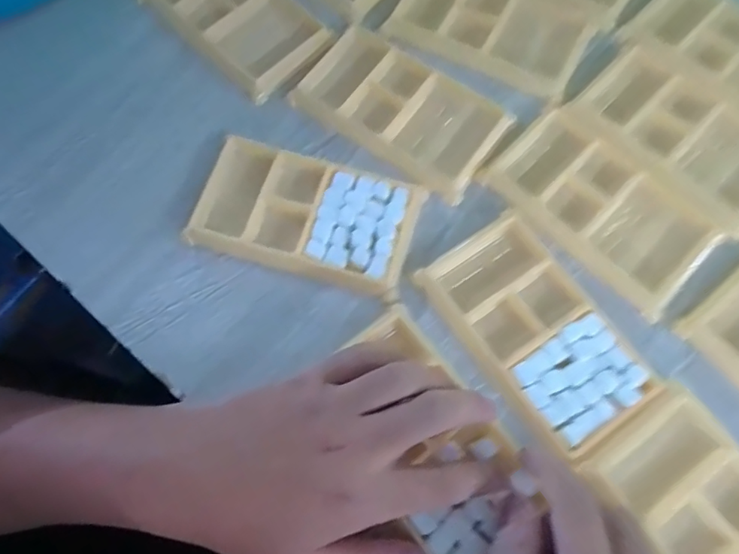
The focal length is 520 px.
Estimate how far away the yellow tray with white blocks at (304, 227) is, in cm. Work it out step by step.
Endpoints: (202, 189), (408, 248)
True size ≈ 13.2 cm
Apparent size = sqrt((408 - 202)^2 + (248 - 189)^2) = 214 px
Distance = focal length * true size / apparent size = 520 * 13.2 / 214 = 32.1 cm
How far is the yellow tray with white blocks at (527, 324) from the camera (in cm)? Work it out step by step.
Endpoints: (459, 244), (615, 430)
True size ≈ 13.9 cm
Apparent size = sqrt((615 - 459)^2 + (430 - 244)^2) = 243 px
Distance = focal length * true size / apparent size = 520 * 13.9 / 243 = 29.7 cm
